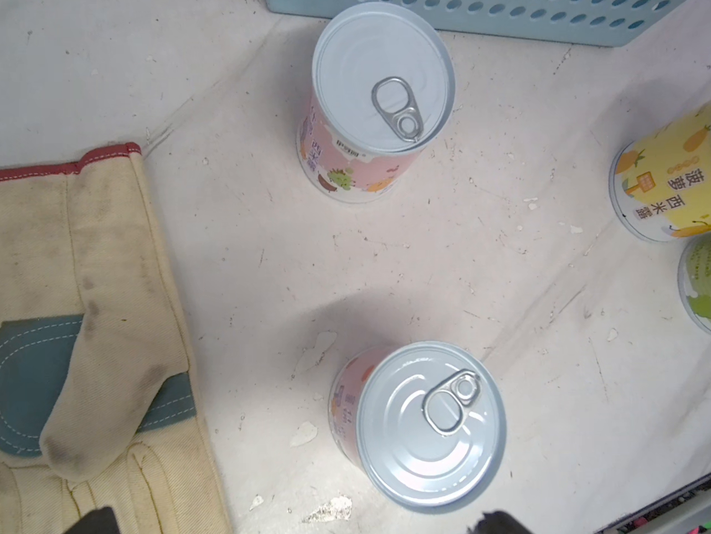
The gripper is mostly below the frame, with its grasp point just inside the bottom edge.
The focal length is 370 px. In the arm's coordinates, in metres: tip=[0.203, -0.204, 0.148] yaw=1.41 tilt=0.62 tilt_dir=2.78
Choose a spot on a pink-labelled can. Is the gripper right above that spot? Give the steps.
Pink-labelled can: at (382, 72)
Spot straight below the gripper: (272, 443)
Gap right in the picture: about 0.052 m
Gap up in the picture: about 0.180 m
Picture right, in the arm's axes = (cos(yaw), sin(yaw)) = (cos(1.41), sin(1.41)) = (0.160, 0.987)
Picture up, in the arm's axes = (-sin(yaw), cos(yaw)) = (-0.987, 0.160)
Move = gap right * picture right + gap up * picture up = 0.052 * (0.160, 0.987) + 0.180 * (-0.987, 0.160) = (-0.169, 0.080) m
New position = tip + move = (0.203, -0.204) + (-0.169, 0.080) = (0.034, -0.124) m
Length of the move = sqrt((-0.169)^2 + 0.080^2) = 0.187 m
Lined up (within 0.02 m)? 0.187 >= 0.02, so no
